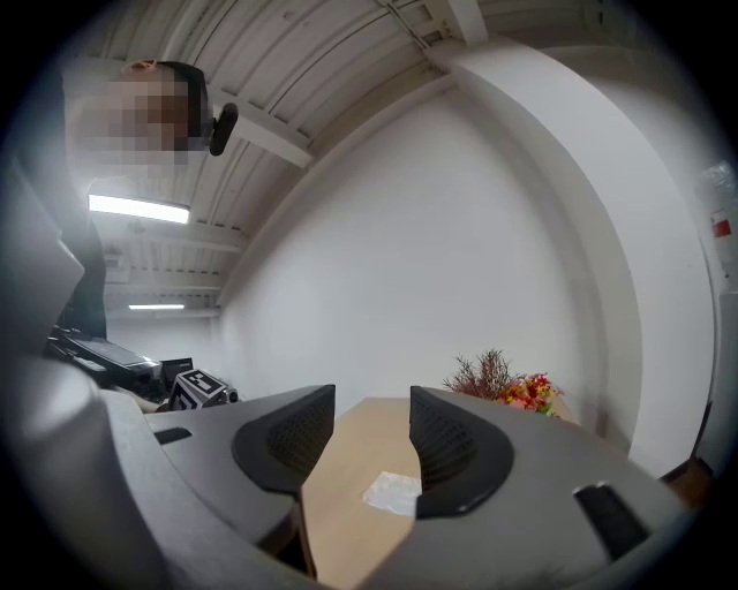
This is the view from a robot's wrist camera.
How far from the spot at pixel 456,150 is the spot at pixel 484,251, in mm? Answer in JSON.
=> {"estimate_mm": 655}
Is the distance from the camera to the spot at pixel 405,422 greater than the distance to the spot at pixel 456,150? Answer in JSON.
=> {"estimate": false}
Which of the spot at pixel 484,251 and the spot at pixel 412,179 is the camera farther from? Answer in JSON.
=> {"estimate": "spot at pixel 412,179"}
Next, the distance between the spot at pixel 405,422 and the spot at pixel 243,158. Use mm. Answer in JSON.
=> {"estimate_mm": 2491}
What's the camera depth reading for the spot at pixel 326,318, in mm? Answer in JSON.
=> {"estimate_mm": 1308}
